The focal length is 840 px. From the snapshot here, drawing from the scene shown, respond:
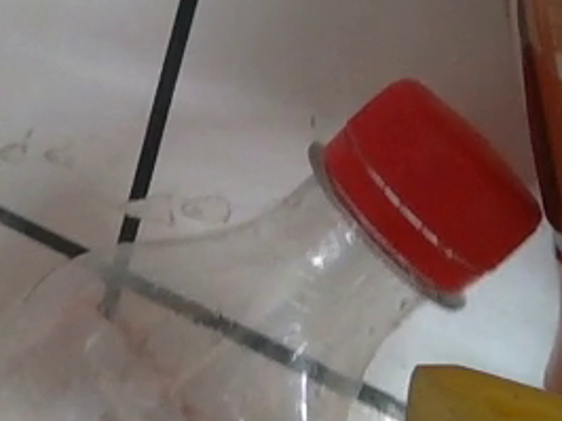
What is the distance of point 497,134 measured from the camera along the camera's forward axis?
0.472 ft

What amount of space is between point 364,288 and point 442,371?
6.6 cm

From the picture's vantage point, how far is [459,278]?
11.8 centimetres

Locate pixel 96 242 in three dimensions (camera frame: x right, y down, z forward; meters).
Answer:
(-0.039, 0.007, 0.177)

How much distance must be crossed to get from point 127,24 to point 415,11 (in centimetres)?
5.8

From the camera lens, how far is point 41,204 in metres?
0.181

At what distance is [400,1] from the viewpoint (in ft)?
0.476

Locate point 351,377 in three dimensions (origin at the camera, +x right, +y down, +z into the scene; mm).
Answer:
(13, 30, 161)

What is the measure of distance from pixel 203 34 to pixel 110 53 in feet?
0.071

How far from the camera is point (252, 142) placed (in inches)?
6.29

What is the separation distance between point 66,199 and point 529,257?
93mm

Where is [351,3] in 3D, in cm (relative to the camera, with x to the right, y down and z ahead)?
(1.3, -3.7, 14.8)

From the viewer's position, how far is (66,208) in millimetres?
178

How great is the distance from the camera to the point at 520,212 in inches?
4.58

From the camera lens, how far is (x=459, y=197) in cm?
11.4

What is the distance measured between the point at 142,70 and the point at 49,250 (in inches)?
1.83

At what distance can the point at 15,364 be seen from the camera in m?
0.131
